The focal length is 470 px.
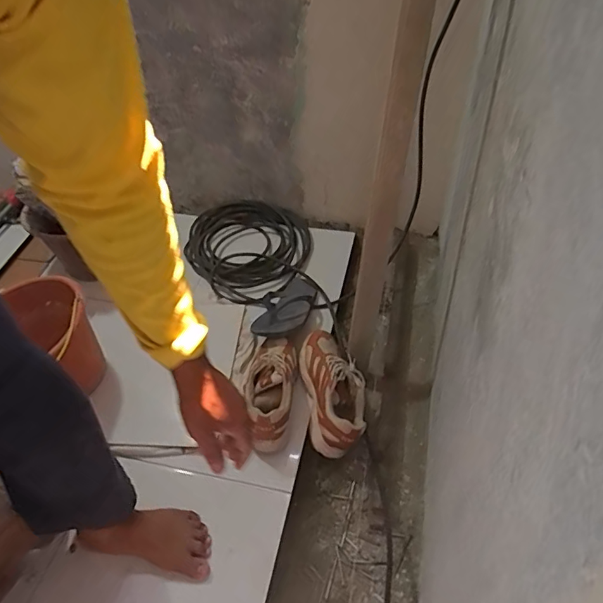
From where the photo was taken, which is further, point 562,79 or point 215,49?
point 215,49

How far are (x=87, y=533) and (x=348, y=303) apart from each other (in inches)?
29.63

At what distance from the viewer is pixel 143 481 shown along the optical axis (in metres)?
0.95

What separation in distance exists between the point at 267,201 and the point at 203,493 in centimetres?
91.3

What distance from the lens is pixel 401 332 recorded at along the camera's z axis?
4.008 feet

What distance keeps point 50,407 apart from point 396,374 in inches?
30.69

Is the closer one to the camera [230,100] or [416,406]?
[416,406]

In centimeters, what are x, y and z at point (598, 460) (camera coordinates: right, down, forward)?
(13.8, 7.4, 21.9)

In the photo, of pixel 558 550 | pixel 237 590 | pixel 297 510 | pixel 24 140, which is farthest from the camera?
pixel 297 510

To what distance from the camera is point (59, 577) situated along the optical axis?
0.84 meters

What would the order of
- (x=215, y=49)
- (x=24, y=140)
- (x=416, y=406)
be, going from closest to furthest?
(x=24, y=140)
(x=416, y=406)
(x=215, y=49)

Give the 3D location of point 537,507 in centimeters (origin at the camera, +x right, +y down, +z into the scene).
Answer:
(14.9, 13.1, 29.9)

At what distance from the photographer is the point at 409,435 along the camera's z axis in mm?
1030

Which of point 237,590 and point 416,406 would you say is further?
point 416,406

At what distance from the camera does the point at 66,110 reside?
30.3 centimetres

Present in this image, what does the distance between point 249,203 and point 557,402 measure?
1.34 metres

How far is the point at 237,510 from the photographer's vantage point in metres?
0.93

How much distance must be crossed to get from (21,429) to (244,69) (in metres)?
1.01

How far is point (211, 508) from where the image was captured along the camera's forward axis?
0.92 meters

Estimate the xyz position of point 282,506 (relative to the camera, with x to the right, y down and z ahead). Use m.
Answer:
(-0.037, 0.403, 0.928)

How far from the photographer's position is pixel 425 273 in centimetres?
135.0

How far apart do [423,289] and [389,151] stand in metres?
0.57

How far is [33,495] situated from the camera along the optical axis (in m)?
0.72
